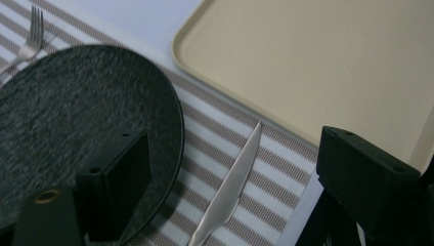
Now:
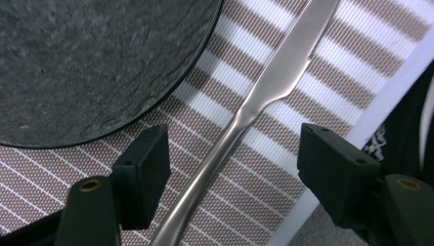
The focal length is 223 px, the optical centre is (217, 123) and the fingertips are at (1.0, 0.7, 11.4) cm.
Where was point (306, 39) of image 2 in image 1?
[236, 184]
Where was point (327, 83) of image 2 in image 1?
[253, 213]
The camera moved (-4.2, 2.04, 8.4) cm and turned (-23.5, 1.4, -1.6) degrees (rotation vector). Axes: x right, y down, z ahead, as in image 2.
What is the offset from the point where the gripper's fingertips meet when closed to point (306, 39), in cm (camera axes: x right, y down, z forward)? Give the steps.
In image 1: (236, 184)
Lens distortion: small
Without the rotation = (236, 184) rotated by (23.5, -1.4, 1.6) degrees = (230, 91)
Shift in x = 230 - 306 = -76 px
Pixels from centre = 230 - 217 = 13 px
Depth = (focal length * move right - pixels from centre * move ahead) / shift = (223 * (-4.2) - 13 * 8.4) / (-76) = (-936.6 - 109.2) / (-76) = -1045.8 / (-76) = 13.8 cm
Right of the camera = (x - centre x) * depth / focal length = (306 - 217) * 13.8 / 223 = 5.5 cm
Down from the camera = (y - centre y) * depth / focal length = (39 - 123) * 13.8 / 223 = -5.2 cm
From the fingertips = (right, down, depth) - fingertips = (5.5, -5.2, 13.8) - (1.0, 0.7, 11.4) = (4.5, -5.9, 2.4) cm
Would closing now pinch that exact spot? no
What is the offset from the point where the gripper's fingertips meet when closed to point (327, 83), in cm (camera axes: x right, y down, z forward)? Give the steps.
In image 1: (253, 213)
Lens distortion: small
Without the rotation = (253, 213) rotated by (23.5, -1.4, 1.6) degrees = (244, 118)
Shift in x = 244 - 327 = -83 px
Pixels from centre = 244 - 217 = 27 px
Depth = (focal length * move right - pixels from centre * move ahead) / shift = (223 * (-4.2) - 27 * 8.4) / (-83) = (-936.6 - 226.8) / (-83) = -1163.4 / (-83) = 14.0 cm
Right of the camera = (x - centre x) * depth / focal length = (327 - 217) * 14.0 / 223 = 6.9 cm
Down from the camera = (y - centre y) * depth / focal length = (83 - 123) * 14.0 / 223 = -2.5 cm
From the fingertips = (right, down, depth) - fingertips = (6.9, -2.5, 14.0) - (1.0, 0.7, 11.4) = (5.9, -3.2, 2.6) cm
Would closing now pinch that exact spot? no
